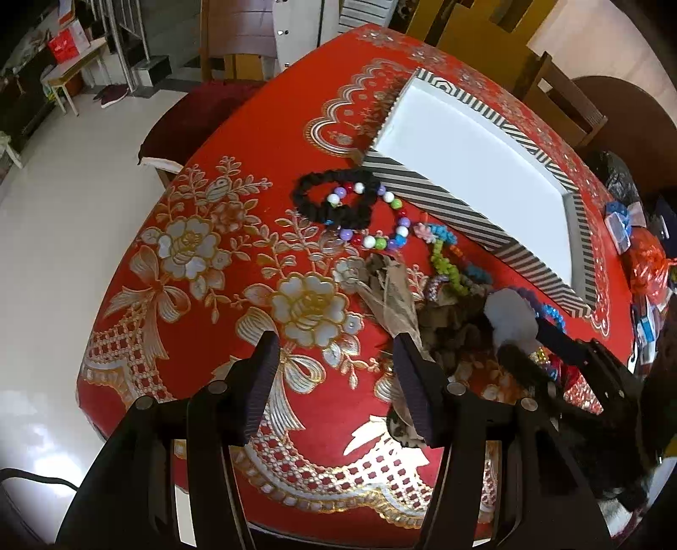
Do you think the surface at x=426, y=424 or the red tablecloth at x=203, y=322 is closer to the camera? The surface at x=426, y=424.
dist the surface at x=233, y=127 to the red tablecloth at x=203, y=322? Just about 0.186 metres.
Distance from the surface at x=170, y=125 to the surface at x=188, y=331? They're about 0.749 metres apart.
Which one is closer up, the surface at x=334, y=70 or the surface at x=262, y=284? It looks like the surface at x=262, y=284 is nearer.
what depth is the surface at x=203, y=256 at Around 0.172 metres.
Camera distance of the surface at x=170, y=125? The depth is 0.565 metres.
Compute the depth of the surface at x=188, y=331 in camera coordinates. Roughly 0.155 metres.
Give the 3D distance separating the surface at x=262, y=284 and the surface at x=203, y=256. My estimate is 0.050 metres.
